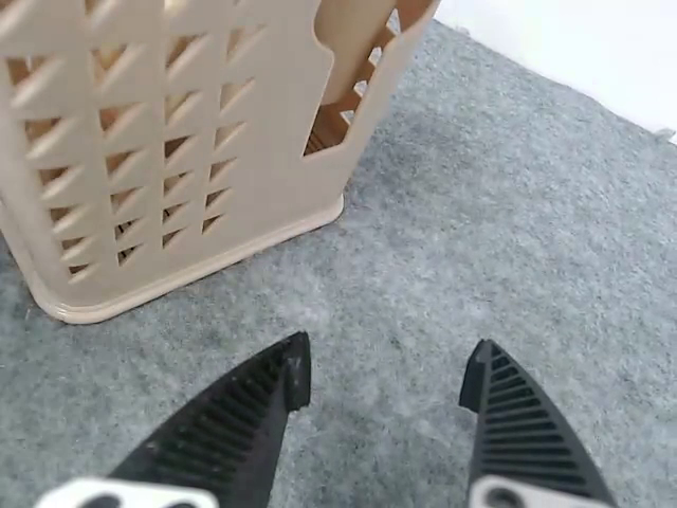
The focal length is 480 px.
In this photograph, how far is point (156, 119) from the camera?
0.421 ft

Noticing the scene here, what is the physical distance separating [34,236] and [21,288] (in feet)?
0.185

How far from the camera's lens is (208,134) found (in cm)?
14.6

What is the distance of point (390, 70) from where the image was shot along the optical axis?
0.593ft

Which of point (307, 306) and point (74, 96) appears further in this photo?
point (307, 306)

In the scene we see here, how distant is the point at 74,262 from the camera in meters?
0.155

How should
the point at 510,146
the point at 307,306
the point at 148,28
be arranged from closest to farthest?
the point at 148,28 → the point at 307,306 → the point at 510,146

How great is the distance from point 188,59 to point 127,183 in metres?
0.043

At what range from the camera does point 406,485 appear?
0.181 meters

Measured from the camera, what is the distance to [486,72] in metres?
0.328

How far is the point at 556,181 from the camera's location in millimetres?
285

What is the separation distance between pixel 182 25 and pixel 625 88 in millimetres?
359

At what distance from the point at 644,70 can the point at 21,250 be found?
1.318ft

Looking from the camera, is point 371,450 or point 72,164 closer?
point 72,164

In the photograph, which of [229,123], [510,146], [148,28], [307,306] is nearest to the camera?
[148,28]

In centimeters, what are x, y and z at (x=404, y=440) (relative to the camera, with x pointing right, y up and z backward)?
(2.9, -7.3, -18.9)

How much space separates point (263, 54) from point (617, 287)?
220 mm

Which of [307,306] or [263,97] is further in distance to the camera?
[307,306]

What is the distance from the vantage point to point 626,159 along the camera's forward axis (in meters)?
0.316

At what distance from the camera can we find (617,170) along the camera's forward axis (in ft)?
1.006

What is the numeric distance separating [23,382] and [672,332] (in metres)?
0.295

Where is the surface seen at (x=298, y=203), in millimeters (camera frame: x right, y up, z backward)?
(-15, 23, -213)

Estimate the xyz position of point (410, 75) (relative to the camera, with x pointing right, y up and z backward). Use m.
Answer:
(0.050, 0.113, -0.305)
